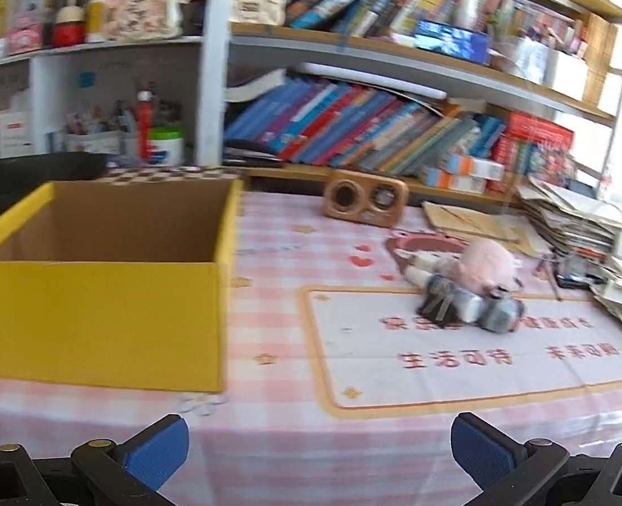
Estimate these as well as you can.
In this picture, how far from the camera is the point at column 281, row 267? It's about 21.2 inches away.
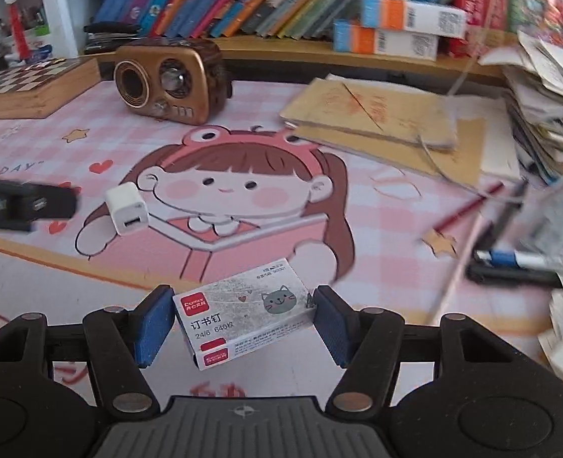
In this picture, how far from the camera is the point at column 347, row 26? It's about 17.8 inches away.
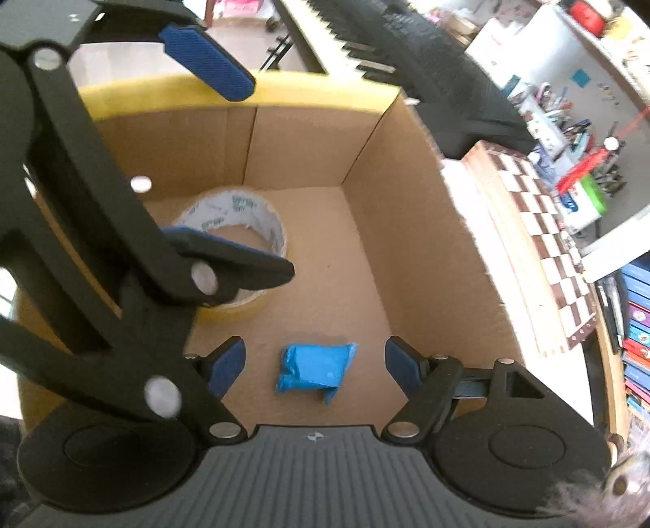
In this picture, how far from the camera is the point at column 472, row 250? It's about 6.3 inches away.
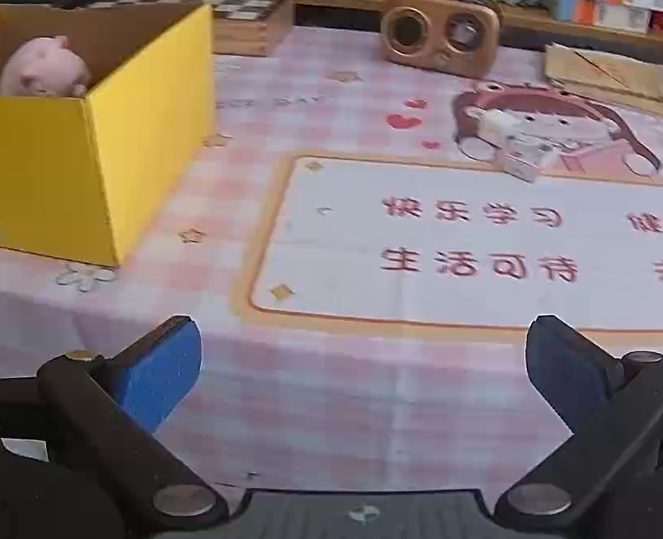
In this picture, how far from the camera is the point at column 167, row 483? It's about 2.6 inches away.
